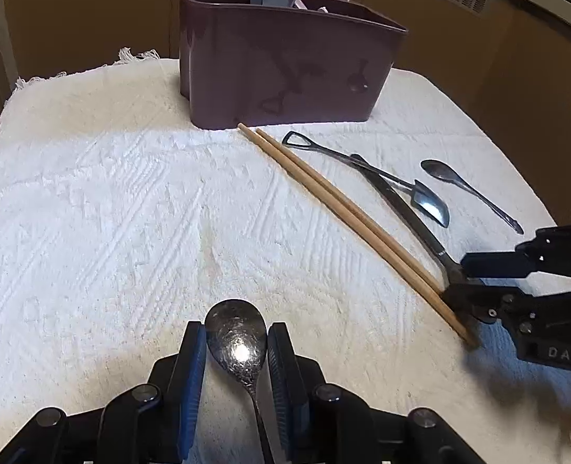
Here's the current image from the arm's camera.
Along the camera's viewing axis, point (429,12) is 0.61 metres out.
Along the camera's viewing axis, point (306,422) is 0.07 metres out.
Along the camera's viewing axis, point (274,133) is 0.26 metres out.
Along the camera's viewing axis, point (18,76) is 0.64 metres out.
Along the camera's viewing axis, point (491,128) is 0.74 metres out.
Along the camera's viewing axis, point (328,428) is 0.07 metres out.
